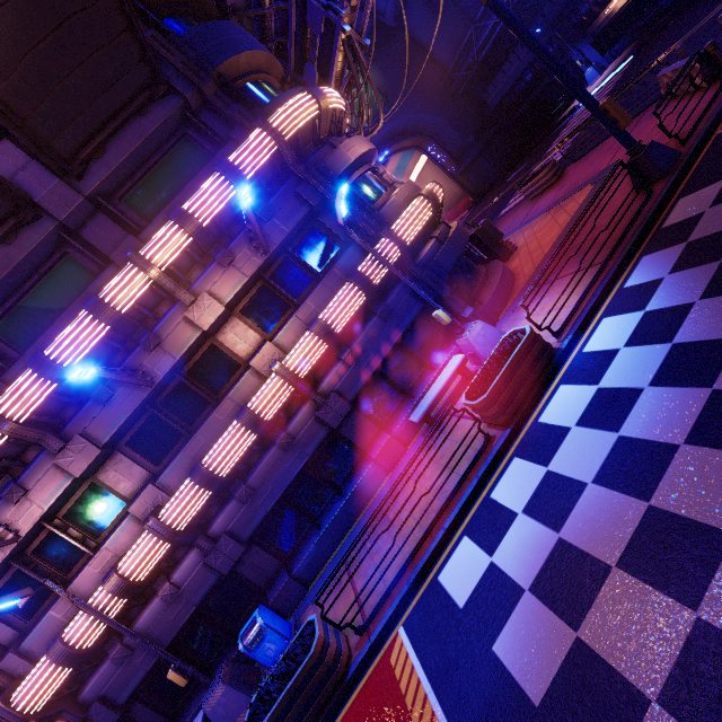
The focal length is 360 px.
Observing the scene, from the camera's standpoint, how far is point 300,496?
1141cm

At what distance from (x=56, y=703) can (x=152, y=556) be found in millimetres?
4240

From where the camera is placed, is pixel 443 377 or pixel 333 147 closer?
pixel 443 377

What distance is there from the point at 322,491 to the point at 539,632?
7.80m

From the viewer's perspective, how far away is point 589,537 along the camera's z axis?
4.92 metres

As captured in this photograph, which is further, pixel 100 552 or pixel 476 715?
pixel 100 552

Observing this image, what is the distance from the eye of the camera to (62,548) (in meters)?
10.0

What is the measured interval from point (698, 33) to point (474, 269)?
48.5 ft

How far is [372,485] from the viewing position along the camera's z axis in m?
11.2

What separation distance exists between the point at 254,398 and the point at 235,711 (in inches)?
295

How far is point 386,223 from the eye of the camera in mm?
11547

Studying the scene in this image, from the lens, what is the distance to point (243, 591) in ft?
35.9

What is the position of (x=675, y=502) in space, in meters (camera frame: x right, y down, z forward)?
(3.77, 1.70, 4.34)

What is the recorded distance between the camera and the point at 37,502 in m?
9.37

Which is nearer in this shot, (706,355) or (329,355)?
(706,355)

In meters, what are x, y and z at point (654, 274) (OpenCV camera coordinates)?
(6.04, -1.77, 7.41)

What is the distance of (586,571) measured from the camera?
466 cm

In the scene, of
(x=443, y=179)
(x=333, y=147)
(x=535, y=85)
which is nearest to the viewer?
(x=333, y=147)

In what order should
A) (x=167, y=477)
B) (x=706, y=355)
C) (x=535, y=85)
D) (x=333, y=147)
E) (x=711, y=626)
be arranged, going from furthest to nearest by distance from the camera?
(x=535, y=85) → (x=333, y=147) → (x=167, y=477) → (x=706, y=355) → (x=711, y=626)

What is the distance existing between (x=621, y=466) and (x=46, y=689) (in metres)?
13.2

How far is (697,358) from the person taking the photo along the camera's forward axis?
5355 millimetres

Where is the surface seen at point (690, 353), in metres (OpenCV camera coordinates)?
(5.03, -0.11, 5.50)

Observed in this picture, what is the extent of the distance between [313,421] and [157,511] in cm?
465
